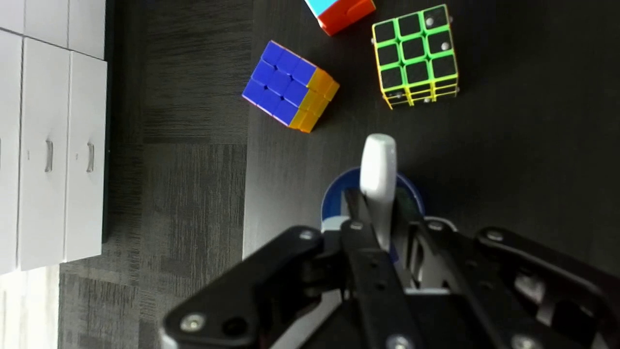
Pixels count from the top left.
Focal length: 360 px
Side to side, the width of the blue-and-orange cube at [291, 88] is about 7.9cm.
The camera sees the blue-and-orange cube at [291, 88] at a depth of 32.1cm.
